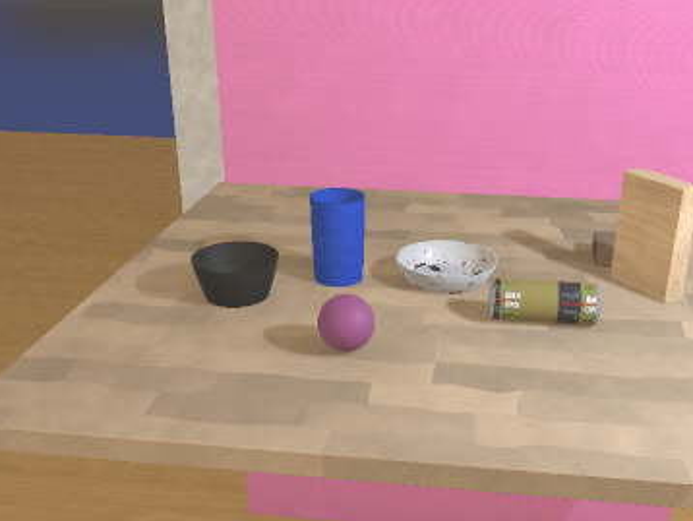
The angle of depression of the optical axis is 22°.
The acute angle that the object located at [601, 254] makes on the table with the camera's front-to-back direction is 13°.
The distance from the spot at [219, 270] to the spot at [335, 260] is 16.3 cm.
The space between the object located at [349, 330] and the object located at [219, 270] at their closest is 12.5 cm.
